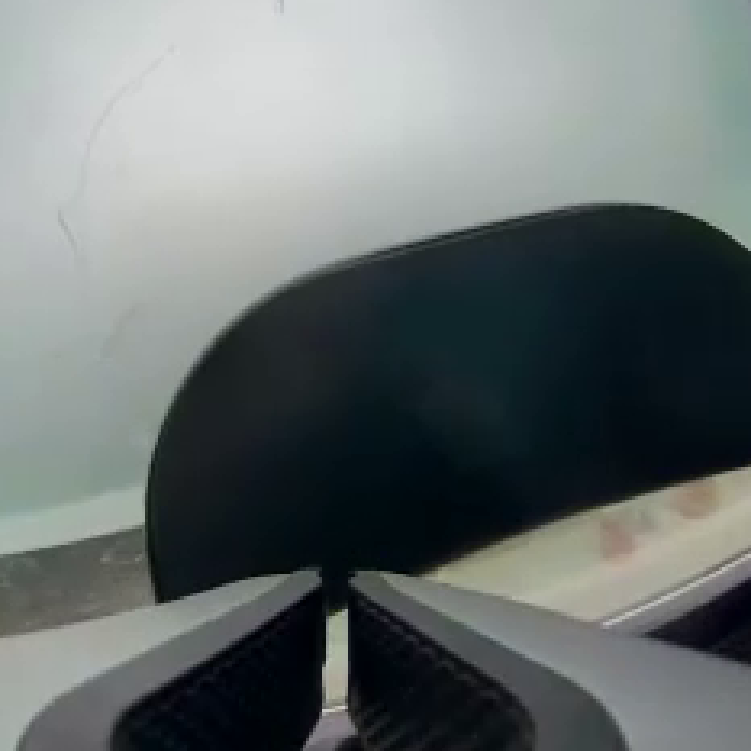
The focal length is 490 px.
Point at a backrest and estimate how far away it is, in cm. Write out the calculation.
Location: (436, 401)
Opposite edges: (475, 230), (502, 535)
Span in pixels = √((502 - 475)² + (535 - 230)²) = 306 px
Physical span ≈ 17.0 cm
Distance from the camera = focal length × physical span / span in pixels = 490 × 17.0 / 306 = 27.2 cm
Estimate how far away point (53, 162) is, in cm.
52.8
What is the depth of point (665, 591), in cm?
57.5
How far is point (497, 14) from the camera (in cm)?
54.9
